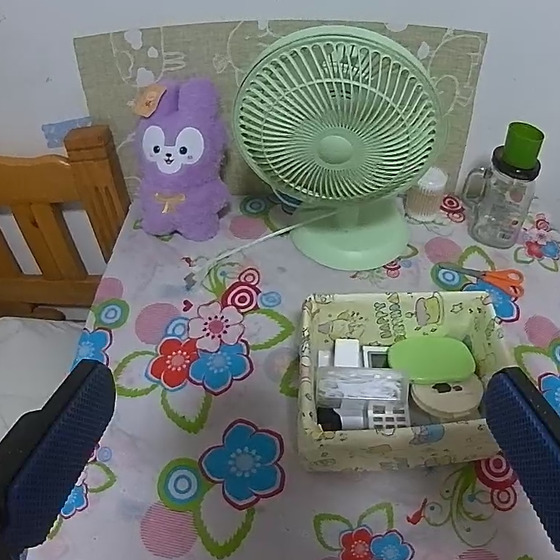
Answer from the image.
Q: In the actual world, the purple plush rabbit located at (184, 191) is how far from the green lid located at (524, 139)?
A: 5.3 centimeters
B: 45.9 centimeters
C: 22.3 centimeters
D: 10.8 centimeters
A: B
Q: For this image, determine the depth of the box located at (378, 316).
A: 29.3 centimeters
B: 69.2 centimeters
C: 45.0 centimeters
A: C
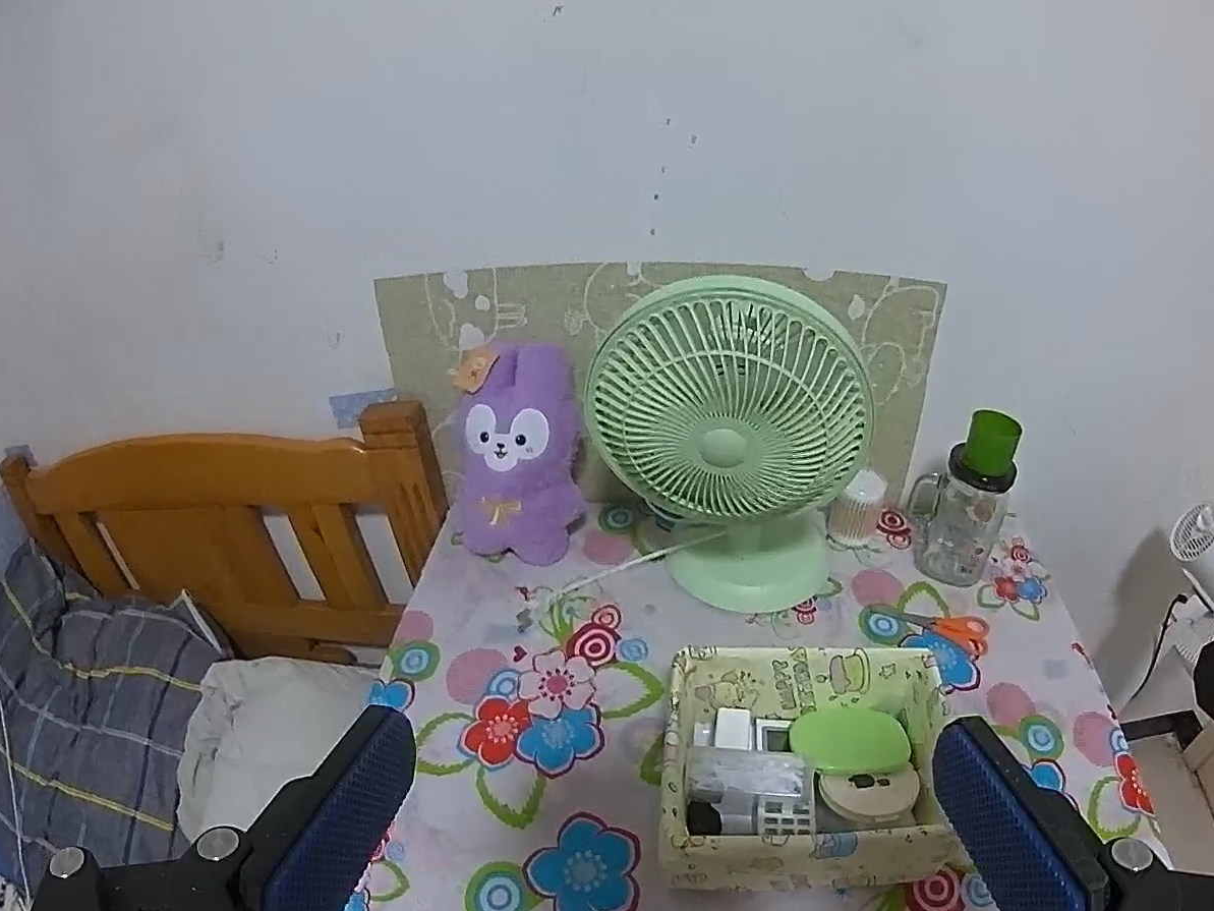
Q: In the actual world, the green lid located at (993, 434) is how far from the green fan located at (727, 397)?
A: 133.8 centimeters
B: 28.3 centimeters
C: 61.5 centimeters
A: B
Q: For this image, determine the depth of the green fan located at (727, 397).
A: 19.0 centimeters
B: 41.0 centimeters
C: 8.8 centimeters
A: B
